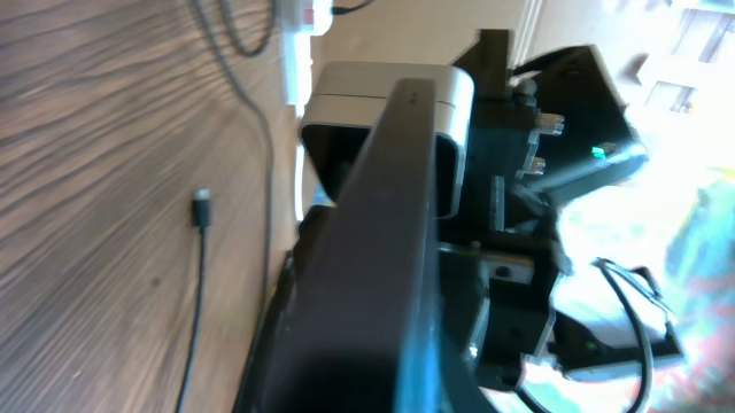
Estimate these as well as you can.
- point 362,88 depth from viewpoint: 10.6 centimetres
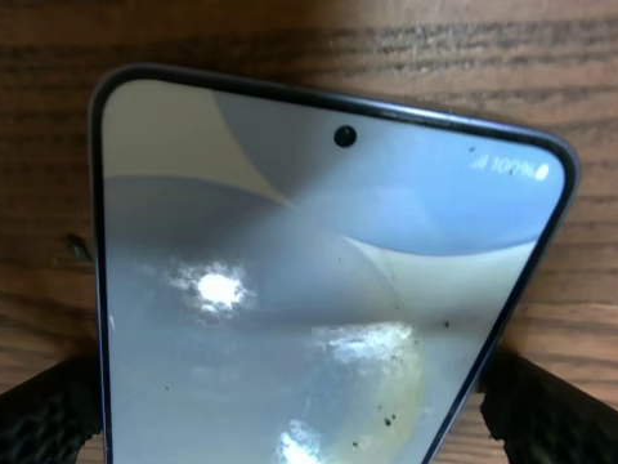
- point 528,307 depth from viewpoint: 9.0 centimetres
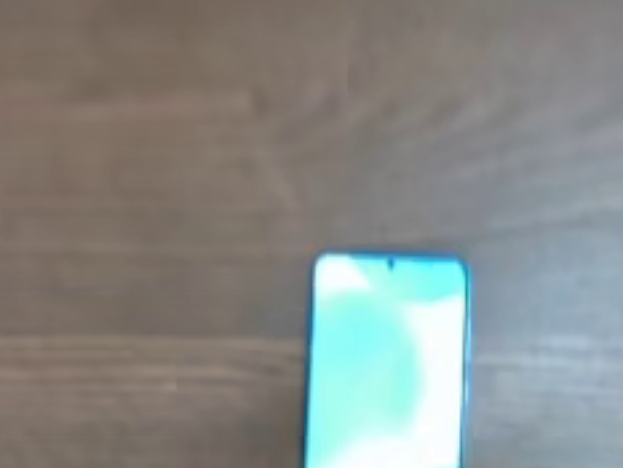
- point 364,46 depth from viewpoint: 44.9 centimetres
